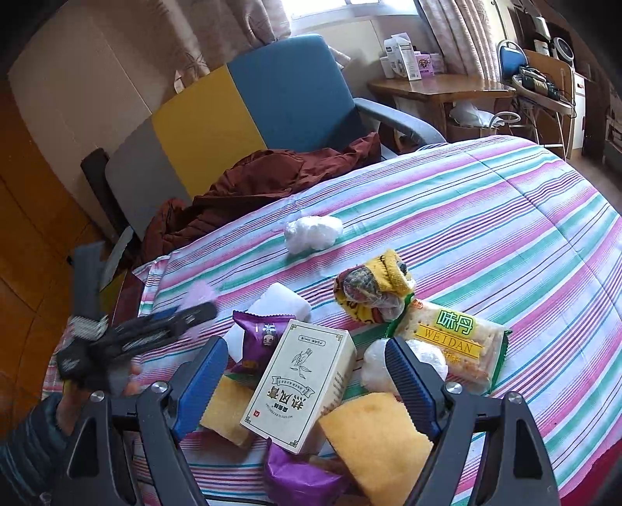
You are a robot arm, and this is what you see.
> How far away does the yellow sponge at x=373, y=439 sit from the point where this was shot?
10.9 cm
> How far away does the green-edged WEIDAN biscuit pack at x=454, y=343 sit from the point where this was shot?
15.7 cm
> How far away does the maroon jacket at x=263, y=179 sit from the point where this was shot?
49.4 cm
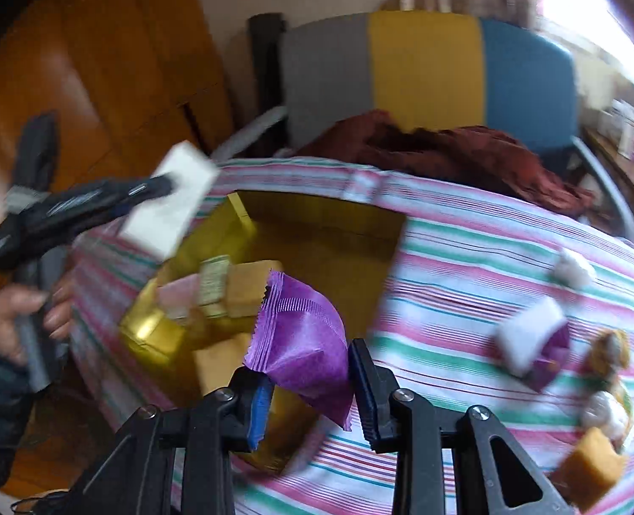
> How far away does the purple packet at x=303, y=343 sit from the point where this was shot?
8.8 cm
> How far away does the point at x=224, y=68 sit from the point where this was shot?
113.1 cm
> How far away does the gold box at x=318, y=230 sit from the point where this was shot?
36.1 cm
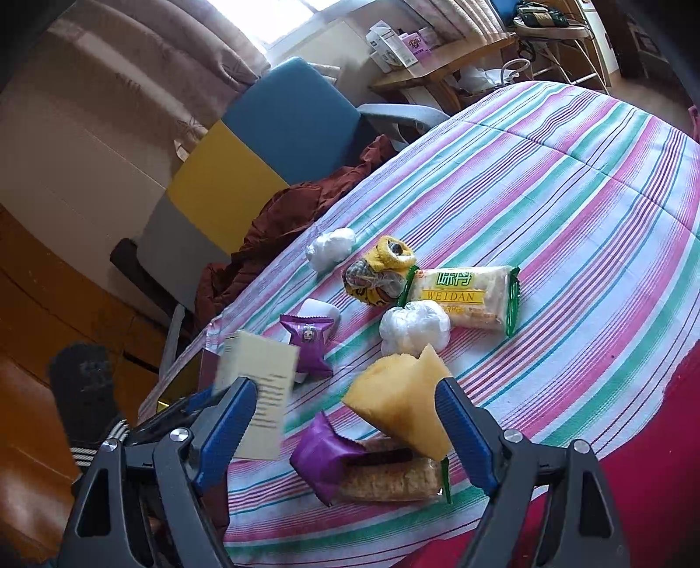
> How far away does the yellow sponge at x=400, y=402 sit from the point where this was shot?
13.9 cm
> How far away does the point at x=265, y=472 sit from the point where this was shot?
25.3 cm
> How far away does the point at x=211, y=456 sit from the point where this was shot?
6.8 cm
